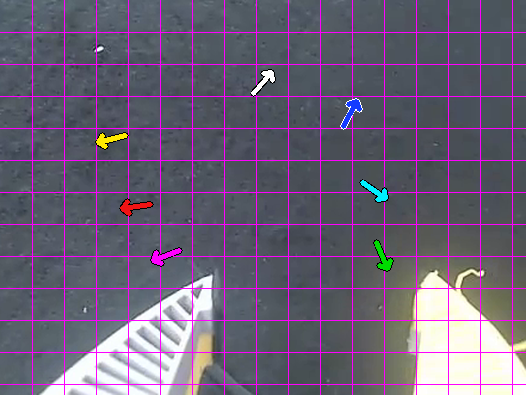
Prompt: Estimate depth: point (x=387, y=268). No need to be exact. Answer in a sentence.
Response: I'd estimate 9 inches.

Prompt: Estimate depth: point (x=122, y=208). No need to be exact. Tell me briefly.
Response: 9 inches or so.

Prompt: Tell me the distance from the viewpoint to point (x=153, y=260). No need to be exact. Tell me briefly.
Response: Around 8 inches.

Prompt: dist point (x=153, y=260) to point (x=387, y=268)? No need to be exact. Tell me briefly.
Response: roughly 4 inches

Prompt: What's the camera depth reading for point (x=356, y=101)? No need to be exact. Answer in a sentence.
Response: The depth is 11 inches.

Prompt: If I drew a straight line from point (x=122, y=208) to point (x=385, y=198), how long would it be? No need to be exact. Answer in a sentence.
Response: It's about 5 inches.

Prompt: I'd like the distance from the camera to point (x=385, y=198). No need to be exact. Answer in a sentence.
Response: The camera is 10 inches from point (x=385, y=198).

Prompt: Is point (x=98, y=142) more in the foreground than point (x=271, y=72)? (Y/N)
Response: Y

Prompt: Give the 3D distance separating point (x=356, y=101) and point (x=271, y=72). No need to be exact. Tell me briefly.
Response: Best guess: 2 inches.

